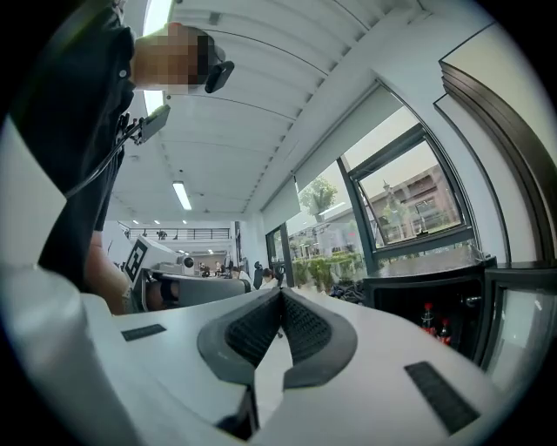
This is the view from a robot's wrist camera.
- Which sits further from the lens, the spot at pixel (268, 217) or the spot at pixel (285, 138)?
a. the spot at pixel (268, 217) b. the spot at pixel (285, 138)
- a
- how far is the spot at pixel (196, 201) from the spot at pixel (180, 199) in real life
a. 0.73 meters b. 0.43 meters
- a
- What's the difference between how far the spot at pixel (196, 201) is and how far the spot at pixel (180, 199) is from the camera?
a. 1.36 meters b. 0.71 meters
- b
